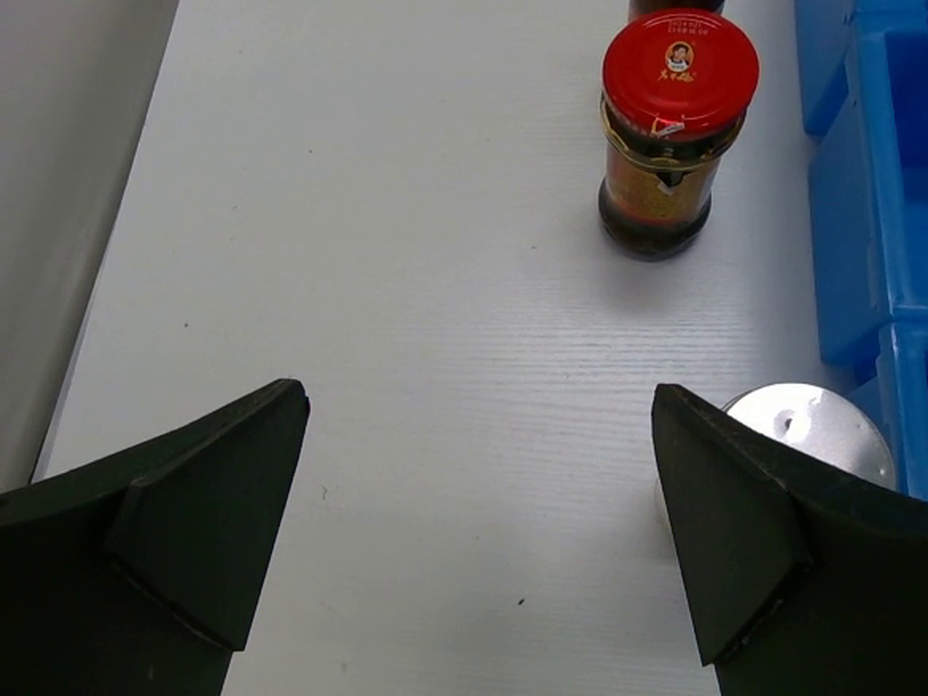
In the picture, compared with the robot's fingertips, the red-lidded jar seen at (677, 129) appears higher.
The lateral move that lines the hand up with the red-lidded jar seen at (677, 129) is 7.9 centimeters to the right.
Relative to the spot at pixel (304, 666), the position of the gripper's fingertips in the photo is higher.
